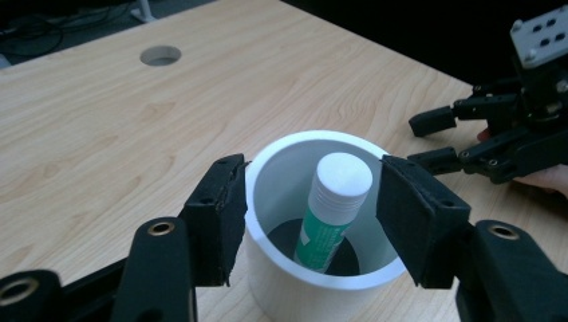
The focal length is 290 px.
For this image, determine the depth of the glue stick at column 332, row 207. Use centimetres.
13.0 centimetres
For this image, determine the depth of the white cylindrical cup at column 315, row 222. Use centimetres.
14.5 centimetres
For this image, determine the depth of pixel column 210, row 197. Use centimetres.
7.4 centimetres
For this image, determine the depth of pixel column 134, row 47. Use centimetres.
37.4 centimetres
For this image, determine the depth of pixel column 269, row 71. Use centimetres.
36.3 centimetres
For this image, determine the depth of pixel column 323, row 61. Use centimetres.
39.0 centimetres
